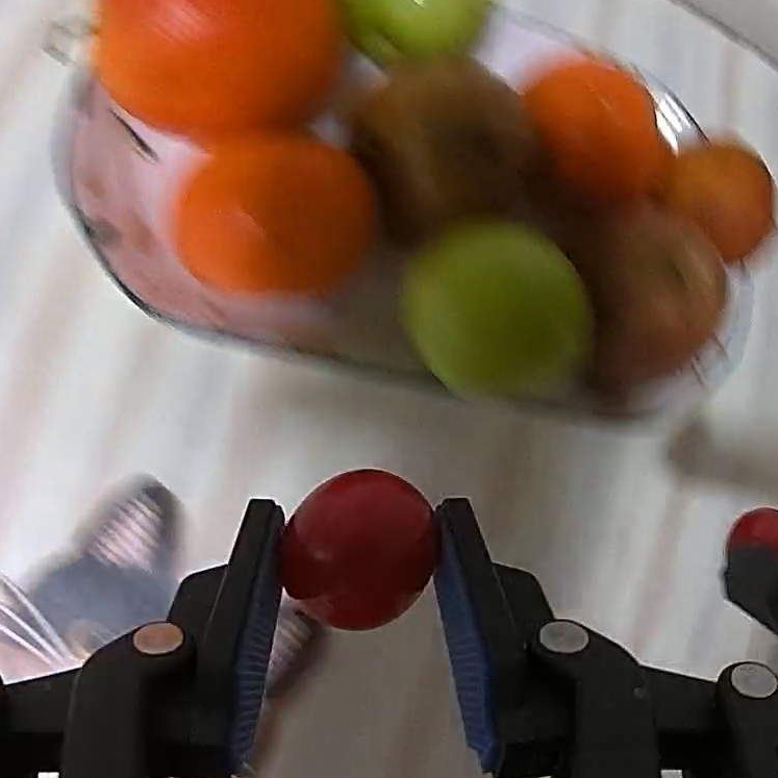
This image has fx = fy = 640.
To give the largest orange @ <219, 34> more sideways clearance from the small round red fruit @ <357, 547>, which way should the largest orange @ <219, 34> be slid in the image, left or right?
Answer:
Left
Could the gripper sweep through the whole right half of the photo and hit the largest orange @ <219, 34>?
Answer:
No
